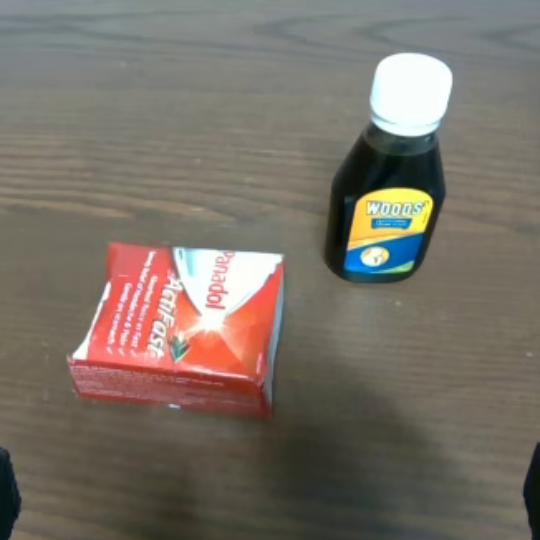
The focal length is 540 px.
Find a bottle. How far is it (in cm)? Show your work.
Location: (388, 188)
Endpoints: (343, 162), (443, 173)
Size in pixels = √((443 − 343)² + (173 − 162)²) = 101 px
Physical size ≈ 4.4 cm
Distance from the camera = focal length × physical size ÷ size in pixels = 540 × 4.4 ÷ 101 = 23.5 cm
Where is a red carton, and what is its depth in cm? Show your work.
Location: (178, 348)
Endpoints: (94, 317), (277, 336)
Size in pixels = √((277 − 94)² + (336 − 317)²) = 184 px
Physical size ≈ 7.8 cm
Distance from the camera = focal length × physical size ÷ size in pixels = 540 × 7.8 ÷ 184 = 22.9 cm
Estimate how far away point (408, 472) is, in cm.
21.8
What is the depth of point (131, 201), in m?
0.328
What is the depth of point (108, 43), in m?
0.462
